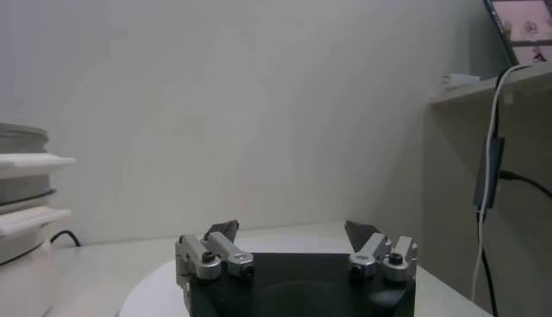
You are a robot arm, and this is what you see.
Prompt: Give an estimate of the distance between the shelf @ [483, 87] and the point at [397, 177]. Measure in cm.
Response: 27.3

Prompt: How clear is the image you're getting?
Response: It's a bit soft and grainy, with fairly dim, even lighting.

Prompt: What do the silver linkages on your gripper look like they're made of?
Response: Metal

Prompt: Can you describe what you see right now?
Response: I see my gripper in front of a pale wall and a white surface, with some stacked round grey and white items on the left and a shelf with hanging cables on the right.

Prompt: Range to the point at [525, 81] (cm)?
Response: 49.6

Prompt: Which is at less depth: the shelf @ [483, 87] or the point at [408, 136]?
Response: shelf @ [483, 87]

